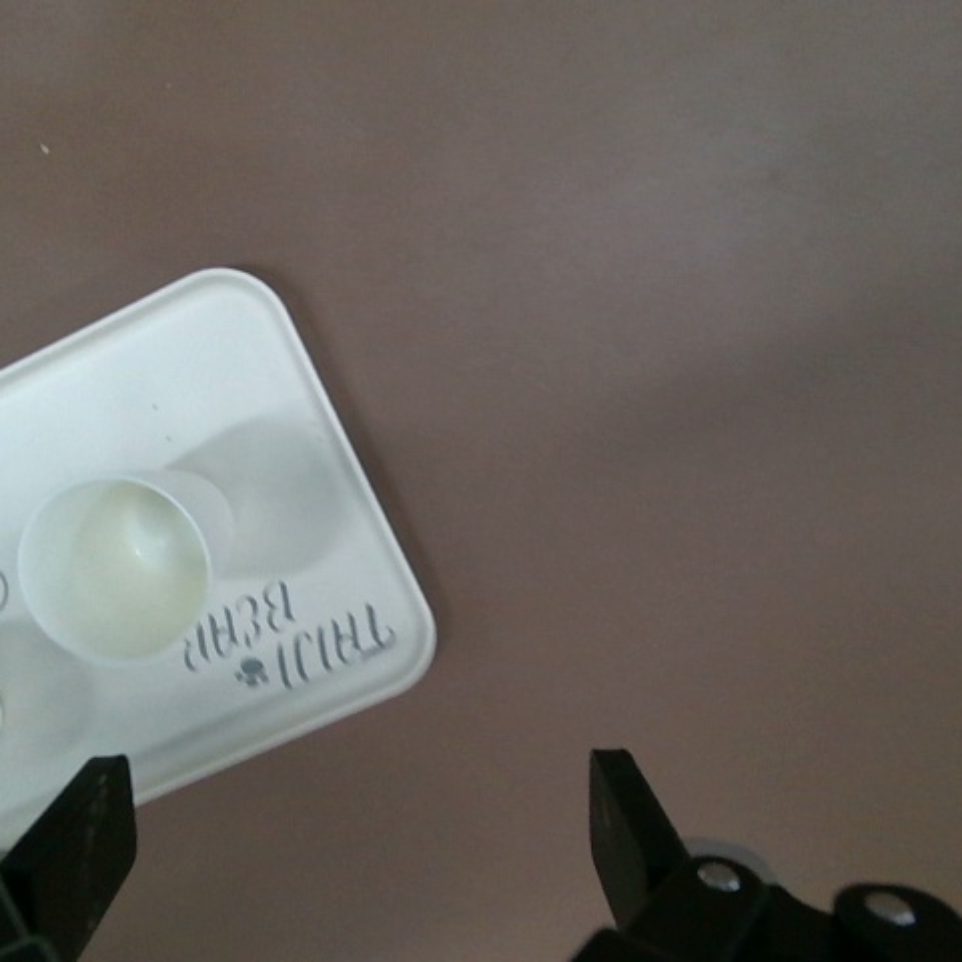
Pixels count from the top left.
The tray seen at column 239, row 371, left of the hand or right of it?
Answer:
Left.
In the gripper's own coordinates, how far up or down is the tray seen at column 239, row 371 from its approach axis, in mm?
Answer:
Up: 89 millimetres.
